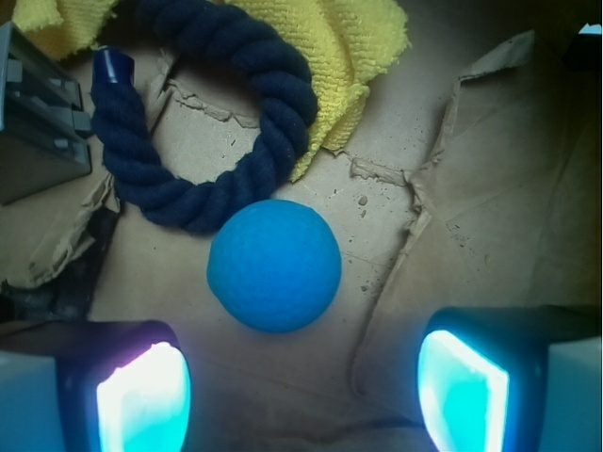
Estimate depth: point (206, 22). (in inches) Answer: 3.8 in
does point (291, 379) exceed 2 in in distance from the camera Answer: Yes
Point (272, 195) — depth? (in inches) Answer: 4.8 in
